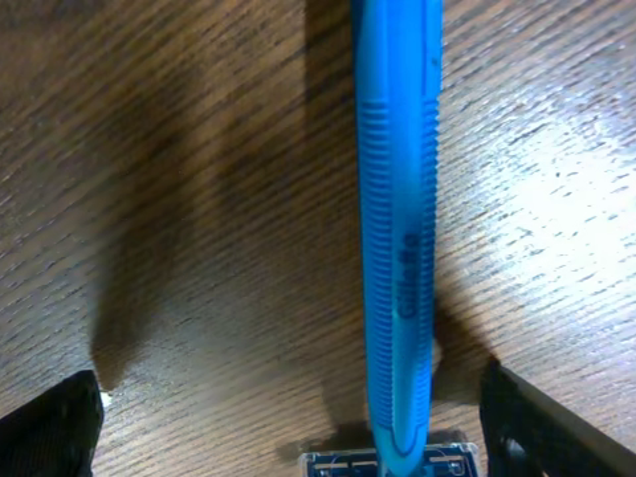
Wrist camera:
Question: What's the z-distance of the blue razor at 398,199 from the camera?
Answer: 6.3 cm

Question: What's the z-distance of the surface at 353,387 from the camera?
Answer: 9.9 cm

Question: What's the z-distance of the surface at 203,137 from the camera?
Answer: 6.9 cm

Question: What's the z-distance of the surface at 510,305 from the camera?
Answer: 9.0 cm

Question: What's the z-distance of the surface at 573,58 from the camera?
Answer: 6.8 cm

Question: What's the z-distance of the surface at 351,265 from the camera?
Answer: 8.3 cm

